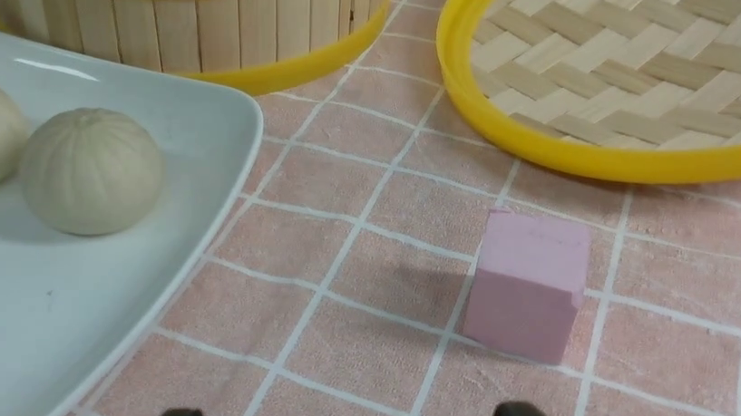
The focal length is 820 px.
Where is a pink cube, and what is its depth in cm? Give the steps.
Position in the image: (528, 287)
Opposite edges: (513, 355), (544, 218)
Apparent size = √((544 − 513)² + (355 − 218)²) = 140 px
True size ≈ 4.9 cm
Distance = focal length × true size / apparent size = 820 × 4.9 / 140 = 28.7 cm
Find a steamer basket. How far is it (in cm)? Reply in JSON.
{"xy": [234, 0], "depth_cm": 37.0}
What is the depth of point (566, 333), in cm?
27.1
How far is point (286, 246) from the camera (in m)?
0.32
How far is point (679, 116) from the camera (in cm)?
36.5
